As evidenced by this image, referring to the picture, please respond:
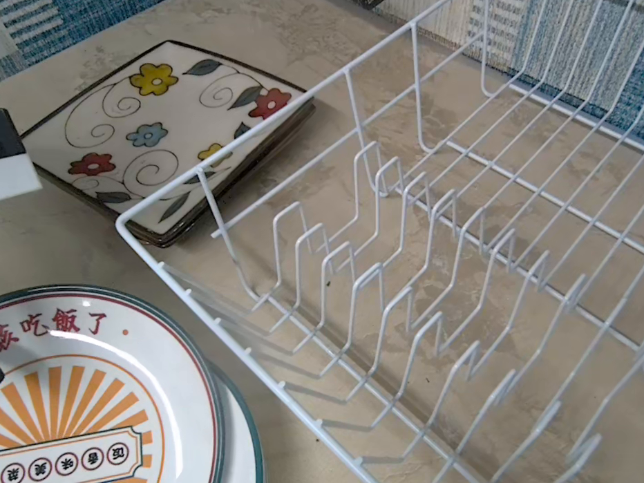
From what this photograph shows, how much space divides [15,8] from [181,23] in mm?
209

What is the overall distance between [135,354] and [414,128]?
13.40 inches

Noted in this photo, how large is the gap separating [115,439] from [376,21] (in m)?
0.55

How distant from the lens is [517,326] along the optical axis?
348 mm

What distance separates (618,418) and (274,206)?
328mm

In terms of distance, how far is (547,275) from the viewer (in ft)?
1.21

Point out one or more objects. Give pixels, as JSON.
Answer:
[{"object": "white wire dish rack", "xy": [316, 421]}]

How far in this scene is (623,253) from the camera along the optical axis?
379 millimetres

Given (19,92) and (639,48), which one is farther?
(19,92)

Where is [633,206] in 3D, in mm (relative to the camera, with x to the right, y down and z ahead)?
(288, -29, 408)

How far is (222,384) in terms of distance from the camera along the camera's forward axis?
1.018 ft

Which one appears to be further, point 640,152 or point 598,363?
point 640,152

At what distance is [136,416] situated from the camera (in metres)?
0.32

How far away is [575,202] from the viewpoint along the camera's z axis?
0.42 meters

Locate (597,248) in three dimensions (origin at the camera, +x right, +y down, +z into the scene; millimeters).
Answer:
(239, 6, 384)

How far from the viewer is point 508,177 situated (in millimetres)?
444

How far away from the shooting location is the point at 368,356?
1.146 feet

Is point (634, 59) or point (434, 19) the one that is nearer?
point (634, 59)
